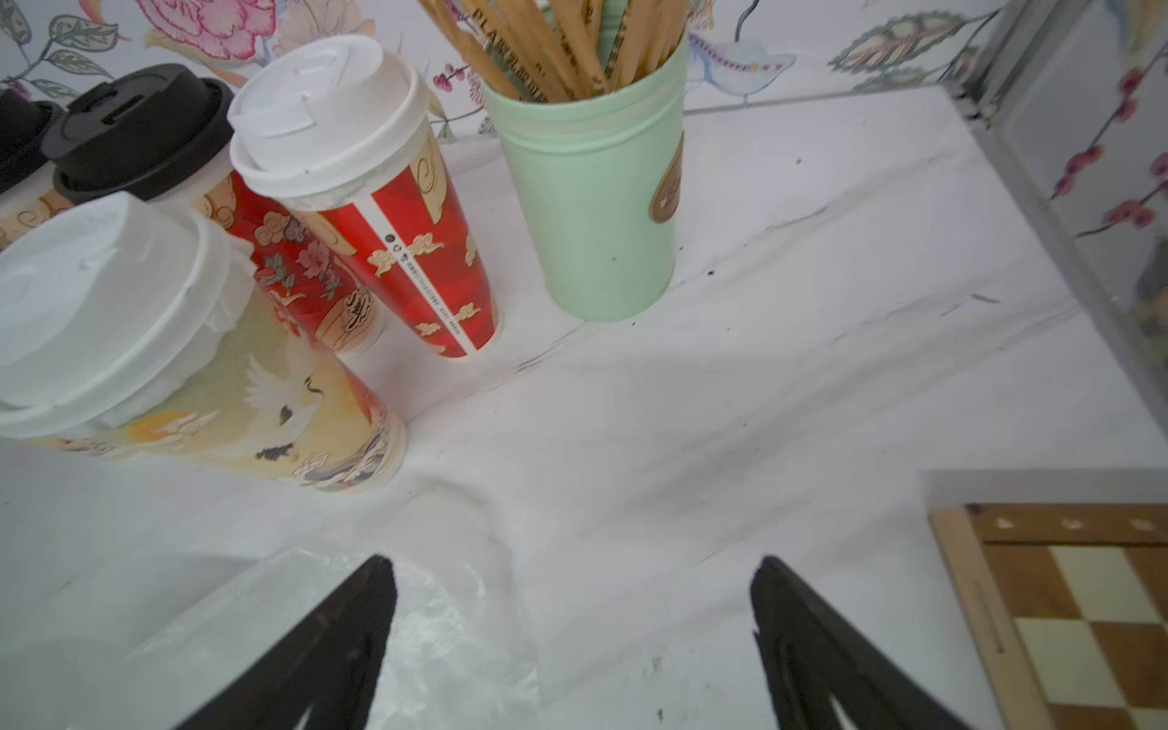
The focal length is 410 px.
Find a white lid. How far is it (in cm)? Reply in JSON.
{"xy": [330, 110], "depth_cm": 15.3}
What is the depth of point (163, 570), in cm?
27.2
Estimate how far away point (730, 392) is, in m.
0.265
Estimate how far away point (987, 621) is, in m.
0.183
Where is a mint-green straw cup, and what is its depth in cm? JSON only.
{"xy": [590, 153], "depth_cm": 19.4}
